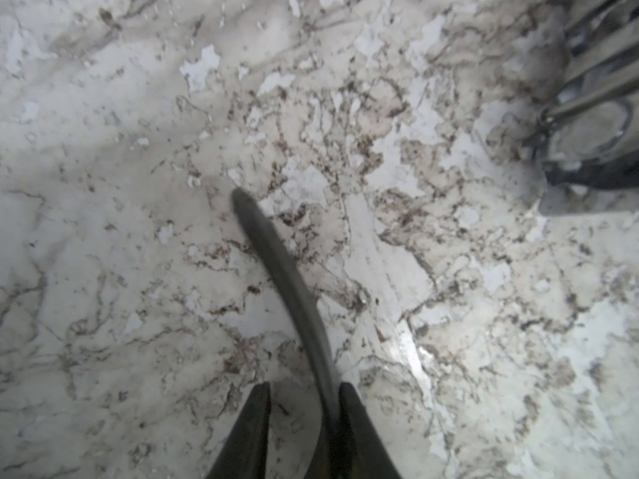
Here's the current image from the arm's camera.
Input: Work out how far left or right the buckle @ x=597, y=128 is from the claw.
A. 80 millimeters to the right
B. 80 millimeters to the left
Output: A
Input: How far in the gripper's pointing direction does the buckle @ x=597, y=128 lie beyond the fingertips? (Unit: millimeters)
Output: 15 millimeters
